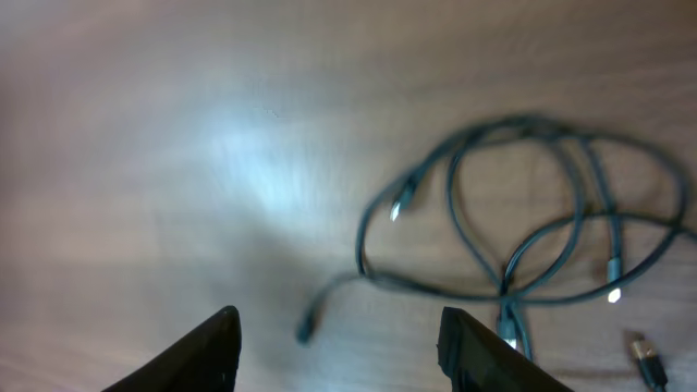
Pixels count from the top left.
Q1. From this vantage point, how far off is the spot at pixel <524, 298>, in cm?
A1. 29.5 centimeters.

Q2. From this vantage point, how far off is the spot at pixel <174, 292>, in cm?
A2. 46.6 centimeters.

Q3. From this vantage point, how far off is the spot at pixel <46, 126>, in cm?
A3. 58.3 centimeters.

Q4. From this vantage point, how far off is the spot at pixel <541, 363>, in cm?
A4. 29.0 centimeters.

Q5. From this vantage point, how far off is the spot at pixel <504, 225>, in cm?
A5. 30.0 centimeters.

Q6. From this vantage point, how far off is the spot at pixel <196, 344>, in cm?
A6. 7.0 centimeters.

